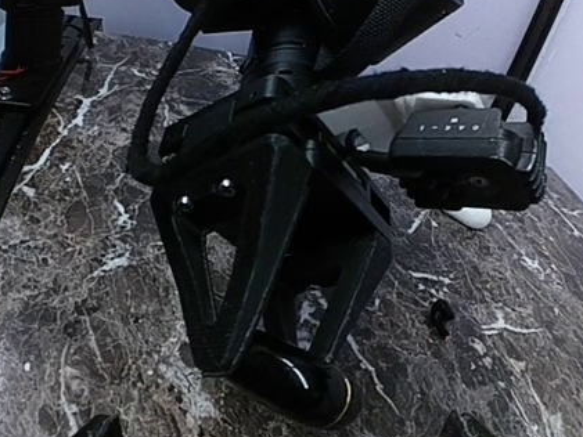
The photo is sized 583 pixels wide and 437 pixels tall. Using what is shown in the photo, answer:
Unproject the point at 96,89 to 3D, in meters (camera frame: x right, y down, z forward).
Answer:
(-0.199, -0.131, 0.443)

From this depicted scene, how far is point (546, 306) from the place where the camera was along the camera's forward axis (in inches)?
14.97

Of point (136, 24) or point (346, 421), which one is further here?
point (136, 24)

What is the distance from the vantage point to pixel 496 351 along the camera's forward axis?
0.316m

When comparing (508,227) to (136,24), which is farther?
(136,24)

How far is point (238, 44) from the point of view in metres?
0.663

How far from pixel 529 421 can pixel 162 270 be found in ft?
0.857

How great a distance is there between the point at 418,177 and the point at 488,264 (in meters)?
0.279

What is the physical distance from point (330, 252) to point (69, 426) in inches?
5.79

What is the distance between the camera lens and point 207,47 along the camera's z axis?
654 millimetres

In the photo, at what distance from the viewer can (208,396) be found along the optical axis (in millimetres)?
230

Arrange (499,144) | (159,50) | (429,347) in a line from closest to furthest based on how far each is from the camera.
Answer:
(499,144) < (429,347) < (159,50)

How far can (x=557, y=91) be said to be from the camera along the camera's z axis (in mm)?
721

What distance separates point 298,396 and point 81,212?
0.742ft

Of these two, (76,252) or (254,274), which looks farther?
(76,252)

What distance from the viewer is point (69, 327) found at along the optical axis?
23.2cm

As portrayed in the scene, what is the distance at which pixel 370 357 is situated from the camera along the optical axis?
282 mm

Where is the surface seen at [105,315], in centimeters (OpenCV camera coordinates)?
(-10.3, 5.5, 24.7)

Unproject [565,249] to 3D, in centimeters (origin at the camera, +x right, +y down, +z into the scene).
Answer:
(31.1, 3.7, 47.8)

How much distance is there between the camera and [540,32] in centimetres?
73.7

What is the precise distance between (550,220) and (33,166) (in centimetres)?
55.5

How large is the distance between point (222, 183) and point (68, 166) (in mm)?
226

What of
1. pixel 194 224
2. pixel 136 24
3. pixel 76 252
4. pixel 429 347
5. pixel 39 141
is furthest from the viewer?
pixel 136 24
